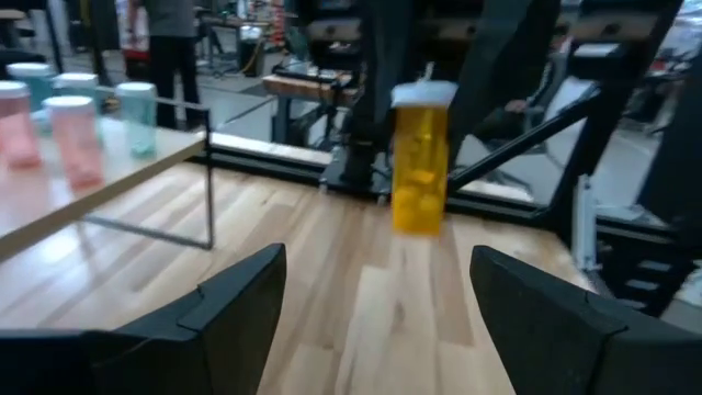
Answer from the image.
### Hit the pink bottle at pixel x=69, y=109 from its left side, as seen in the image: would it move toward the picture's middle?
yes

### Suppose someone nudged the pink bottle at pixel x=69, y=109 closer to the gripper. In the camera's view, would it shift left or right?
right

